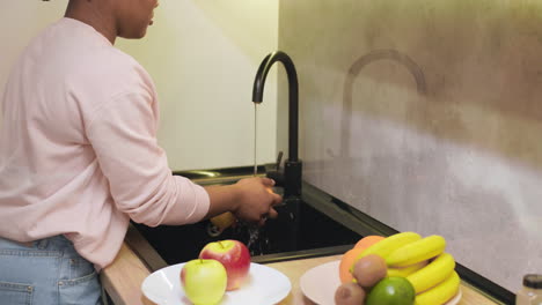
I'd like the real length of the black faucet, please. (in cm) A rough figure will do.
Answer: 35 cm
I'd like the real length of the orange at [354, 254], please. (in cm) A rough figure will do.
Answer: 9 cm
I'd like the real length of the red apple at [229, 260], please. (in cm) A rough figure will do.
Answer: 8 cm
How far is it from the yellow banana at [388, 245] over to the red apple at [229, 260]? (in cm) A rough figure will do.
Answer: 28 cm
